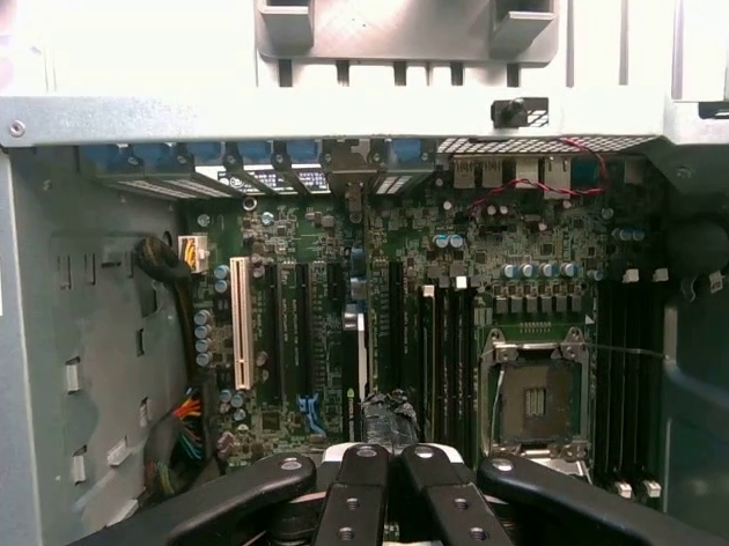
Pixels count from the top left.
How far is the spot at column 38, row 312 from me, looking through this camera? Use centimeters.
About 16.6 centimeters.
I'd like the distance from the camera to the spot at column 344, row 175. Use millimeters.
About 199 millimeters.
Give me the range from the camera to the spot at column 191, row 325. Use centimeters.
About 30.0 centimeters.
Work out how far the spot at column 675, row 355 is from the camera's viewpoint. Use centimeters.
About 30.9 centimeters.
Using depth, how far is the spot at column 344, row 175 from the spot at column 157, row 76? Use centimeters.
About 19.2 centimeters.
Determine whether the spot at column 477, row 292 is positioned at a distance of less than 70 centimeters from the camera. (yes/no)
Yes.
